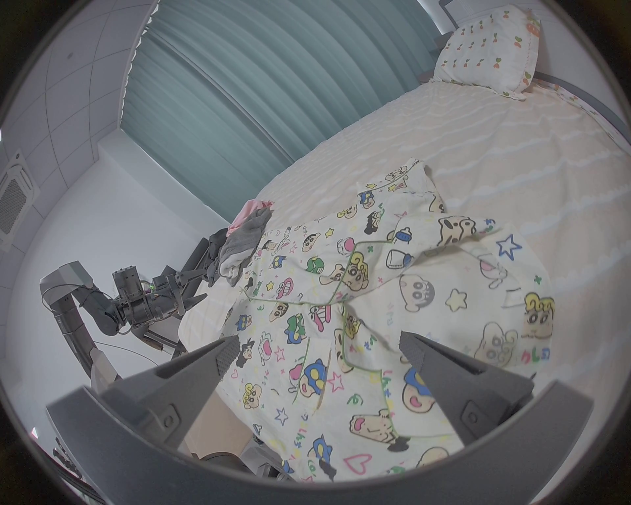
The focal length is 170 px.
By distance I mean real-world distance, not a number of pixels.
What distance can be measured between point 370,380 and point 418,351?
0.102 meters

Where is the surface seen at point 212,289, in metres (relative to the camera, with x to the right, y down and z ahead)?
(-0.489, 0.174, 0.724)

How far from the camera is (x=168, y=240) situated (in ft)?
6.486

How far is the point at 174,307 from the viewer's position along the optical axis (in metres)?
0.304

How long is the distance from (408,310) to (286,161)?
5.876ft

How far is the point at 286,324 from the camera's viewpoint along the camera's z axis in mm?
272

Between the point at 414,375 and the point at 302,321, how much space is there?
175 mm

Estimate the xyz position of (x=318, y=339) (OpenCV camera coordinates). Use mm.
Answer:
(4, 117, 215)

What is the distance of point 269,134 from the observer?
139.2cm

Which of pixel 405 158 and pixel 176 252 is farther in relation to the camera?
pixel 176 252

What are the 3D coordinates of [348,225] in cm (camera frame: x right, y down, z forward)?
(6.3, -5.3, 31.6)

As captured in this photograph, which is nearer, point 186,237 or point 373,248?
point 373,248

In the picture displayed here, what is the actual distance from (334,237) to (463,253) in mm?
217

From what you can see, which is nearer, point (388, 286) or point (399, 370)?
point (399, 370)

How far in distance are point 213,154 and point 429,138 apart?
2.147 m

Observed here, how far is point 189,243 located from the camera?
2217 millimetres

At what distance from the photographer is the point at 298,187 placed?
748 millimetres

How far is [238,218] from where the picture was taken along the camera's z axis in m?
0.812

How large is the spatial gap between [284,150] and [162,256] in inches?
85.40

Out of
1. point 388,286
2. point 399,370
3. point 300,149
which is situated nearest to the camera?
point 399,370

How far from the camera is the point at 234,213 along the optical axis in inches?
94.84

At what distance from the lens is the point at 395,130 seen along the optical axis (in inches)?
17.60

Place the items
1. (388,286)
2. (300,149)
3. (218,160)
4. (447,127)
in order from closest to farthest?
(388,286)
(447,127)
(300,149)
(218,160)
